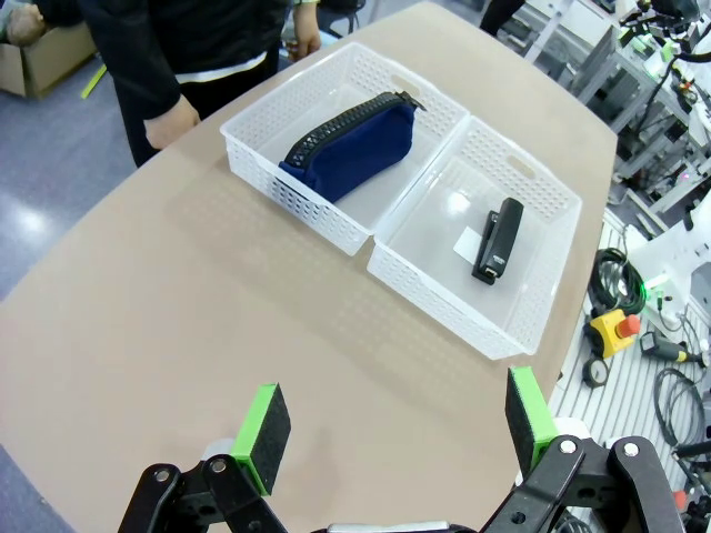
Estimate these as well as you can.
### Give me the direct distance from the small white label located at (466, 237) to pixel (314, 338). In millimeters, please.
253 mm

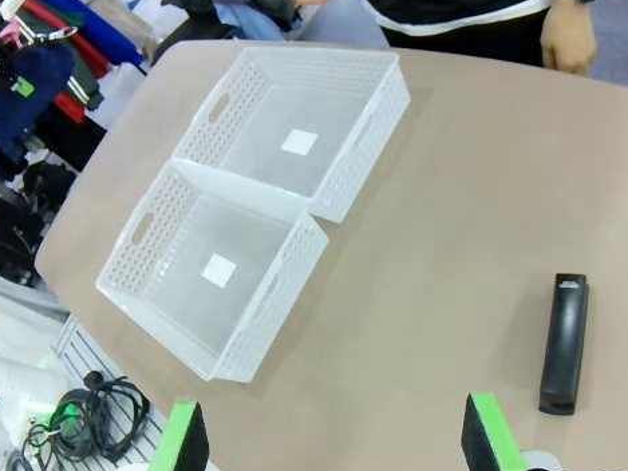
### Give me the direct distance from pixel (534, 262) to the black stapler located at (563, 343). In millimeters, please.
101 mm

